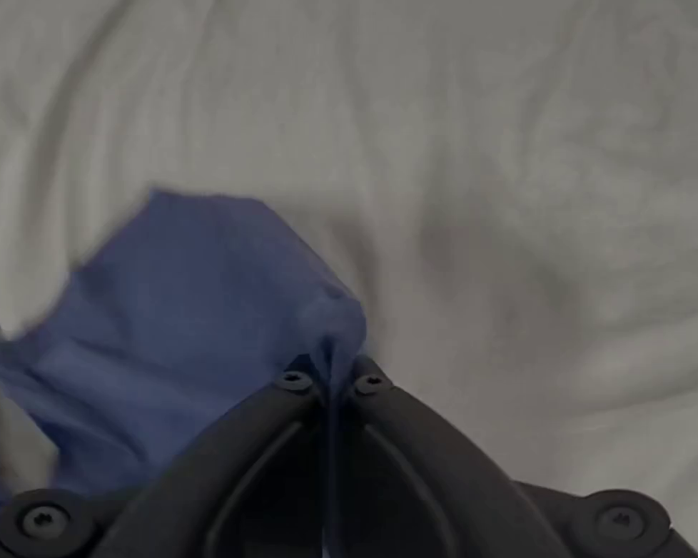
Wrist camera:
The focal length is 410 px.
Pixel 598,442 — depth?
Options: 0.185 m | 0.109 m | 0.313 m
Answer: 0.185 m
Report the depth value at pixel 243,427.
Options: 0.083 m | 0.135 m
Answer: 0.083 m
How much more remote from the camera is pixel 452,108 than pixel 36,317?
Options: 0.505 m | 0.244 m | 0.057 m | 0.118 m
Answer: 0.057 m
